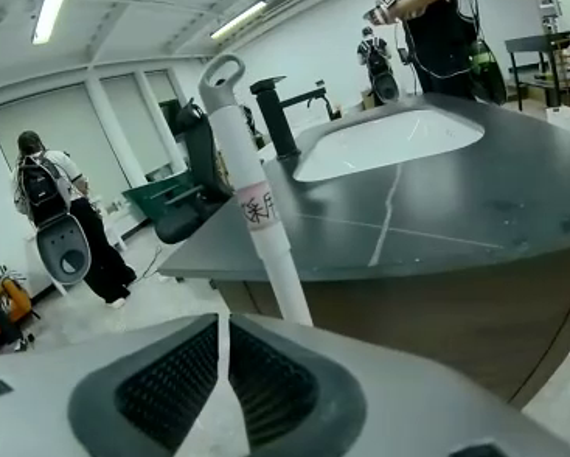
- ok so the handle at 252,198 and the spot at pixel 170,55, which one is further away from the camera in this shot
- The spot at pixel 170,55
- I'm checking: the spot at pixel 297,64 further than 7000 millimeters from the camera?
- No
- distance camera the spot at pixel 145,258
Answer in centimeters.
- 214.9 centimeters
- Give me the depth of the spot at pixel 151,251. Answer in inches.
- 90.2 inches
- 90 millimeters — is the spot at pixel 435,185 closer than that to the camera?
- No
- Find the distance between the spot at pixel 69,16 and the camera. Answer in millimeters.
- 1199 millimeters
